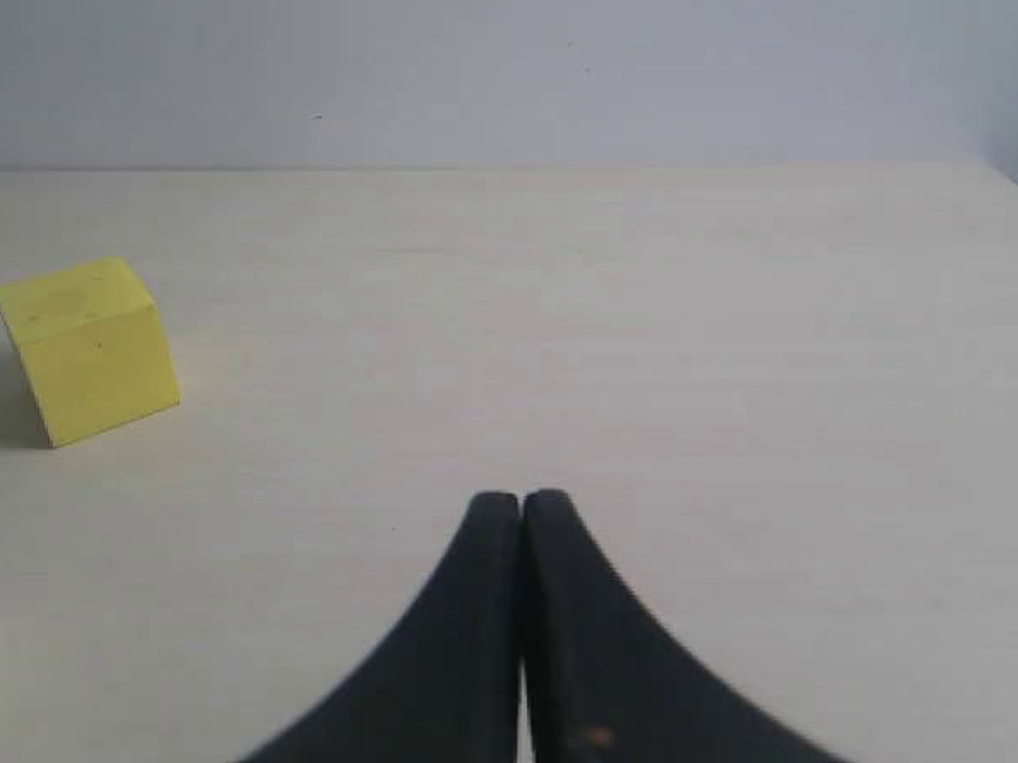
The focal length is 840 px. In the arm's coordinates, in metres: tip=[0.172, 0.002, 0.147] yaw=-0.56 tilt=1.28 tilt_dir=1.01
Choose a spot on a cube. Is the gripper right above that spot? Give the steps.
Cube: pixel (86, 331)
Where the gripper would land: below the image
Offset right in the image ≈ -0.187 m
Offset up in the image ≈ 0.227 m
Image right, in the arm's axes = (cos(yaw), sin(yaw)) = (cos(-0.56), sin(-0.56)) = (0.847, -0.531)
Image up, in the arm's axes = (-sin(yaw), cos(yaw)) = (0.531, 0.847)
Move = offset right × image right + offset up × image up = -0.187 × (0.847, -0.531) + 0.227 × (0.531, 0.847) = (-0.038, 0.292) m
Target = tip + move = (0.172, 0.002) + (-0.038, 0.292) = (0.134, 0.294) m
Length of the move = √((-0.038)² + 0.292²) = 0.294 m
Lined up (within 0.02 m)? 0.294 ≥ 0.02, so no
